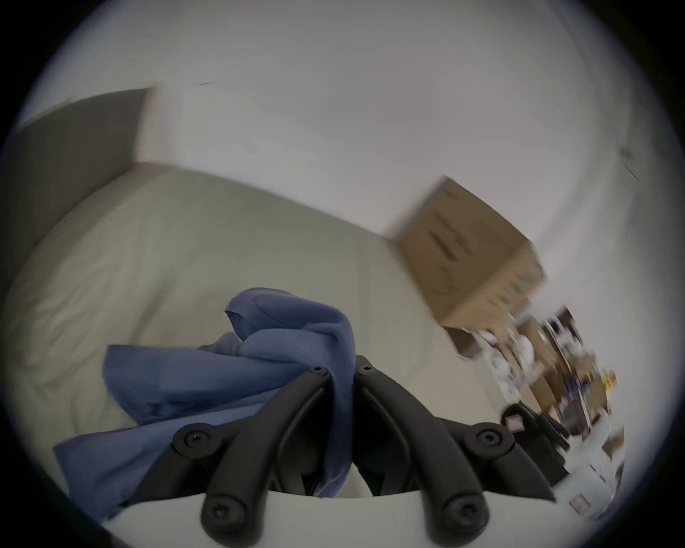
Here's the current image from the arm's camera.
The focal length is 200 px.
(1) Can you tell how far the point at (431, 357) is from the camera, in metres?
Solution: 0.600
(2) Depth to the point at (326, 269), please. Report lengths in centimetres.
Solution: 65.0
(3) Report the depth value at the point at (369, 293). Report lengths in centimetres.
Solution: 67.7
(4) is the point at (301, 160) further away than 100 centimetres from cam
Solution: No
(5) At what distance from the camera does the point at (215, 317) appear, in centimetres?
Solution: 35.0
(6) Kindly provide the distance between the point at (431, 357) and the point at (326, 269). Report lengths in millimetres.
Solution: 457
